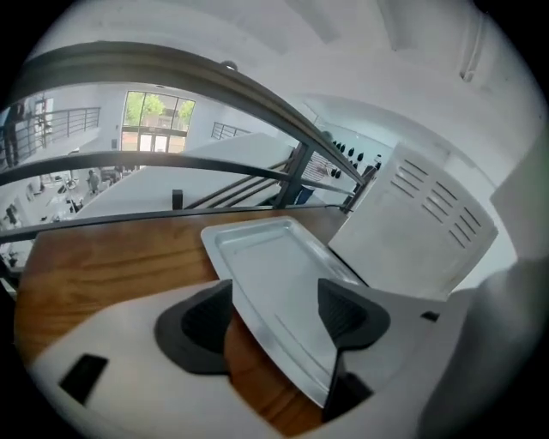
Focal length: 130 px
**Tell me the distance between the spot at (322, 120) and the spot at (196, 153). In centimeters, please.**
407.0

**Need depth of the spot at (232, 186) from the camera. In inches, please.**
80.3

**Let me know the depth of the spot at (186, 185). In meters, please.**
1.589

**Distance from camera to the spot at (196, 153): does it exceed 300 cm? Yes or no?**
no

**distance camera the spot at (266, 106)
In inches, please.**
10.6

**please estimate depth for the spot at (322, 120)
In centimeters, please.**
352.9

